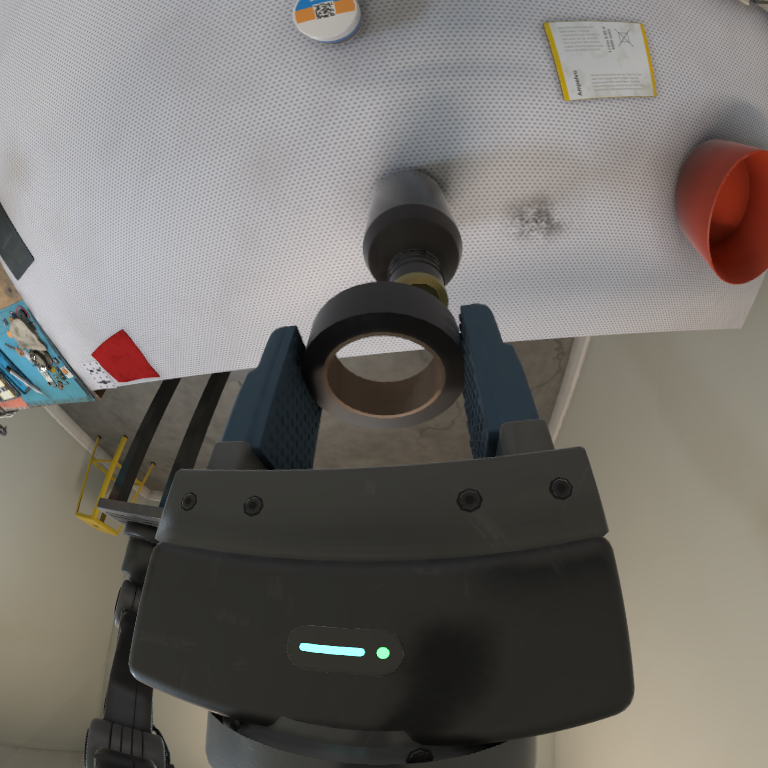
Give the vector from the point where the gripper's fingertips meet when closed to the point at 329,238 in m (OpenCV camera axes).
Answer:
(-0.045, -0.109, 0.139)

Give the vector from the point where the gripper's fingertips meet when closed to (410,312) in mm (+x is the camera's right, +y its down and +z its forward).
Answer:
(8, -10, -28)

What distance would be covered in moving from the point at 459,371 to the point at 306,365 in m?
0.05

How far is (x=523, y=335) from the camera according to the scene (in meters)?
0.34

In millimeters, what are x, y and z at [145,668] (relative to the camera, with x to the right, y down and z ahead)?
(-47, 56, 41)

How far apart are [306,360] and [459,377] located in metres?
0.05

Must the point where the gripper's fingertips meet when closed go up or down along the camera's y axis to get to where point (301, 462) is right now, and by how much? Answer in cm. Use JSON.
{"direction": "down", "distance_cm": 3.7}

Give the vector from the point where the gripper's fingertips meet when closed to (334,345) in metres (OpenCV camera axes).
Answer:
(-0.016, -0.001, -0.020)

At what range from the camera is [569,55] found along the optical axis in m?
0.14

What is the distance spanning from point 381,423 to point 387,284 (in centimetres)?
5.6

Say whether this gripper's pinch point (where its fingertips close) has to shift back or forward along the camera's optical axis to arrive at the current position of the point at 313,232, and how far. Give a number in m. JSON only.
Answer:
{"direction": "forward", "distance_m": 0.134}

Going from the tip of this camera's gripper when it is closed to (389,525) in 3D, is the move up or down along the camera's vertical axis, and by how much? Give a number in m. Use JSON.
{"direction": "down", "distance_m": 0.037}

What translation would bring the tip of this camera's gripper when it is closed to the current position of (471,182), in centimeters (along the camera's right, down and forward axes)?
(6.6, -14.1, 9.9)

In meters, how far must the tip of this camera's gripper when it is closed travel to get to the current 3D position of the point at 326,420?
1.64

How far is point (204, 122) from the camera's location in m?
0.19

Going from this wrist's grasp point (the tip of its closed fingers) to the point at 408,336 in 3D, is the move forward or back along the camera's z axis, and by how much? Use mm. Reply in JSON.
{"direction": "back", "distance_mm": 23}

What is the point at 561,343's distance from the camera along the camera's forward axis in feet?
4.31

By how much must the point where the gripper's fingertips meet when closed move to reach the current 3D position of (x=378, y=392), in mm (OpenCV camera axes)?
(-2, 15, 14)

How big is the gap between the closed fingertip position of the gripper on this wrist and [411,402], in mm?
22

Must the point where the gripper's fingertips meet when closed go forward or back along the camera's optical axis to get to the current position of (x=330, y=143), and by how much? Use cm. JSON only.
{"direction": "forward", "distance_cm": 8.0}
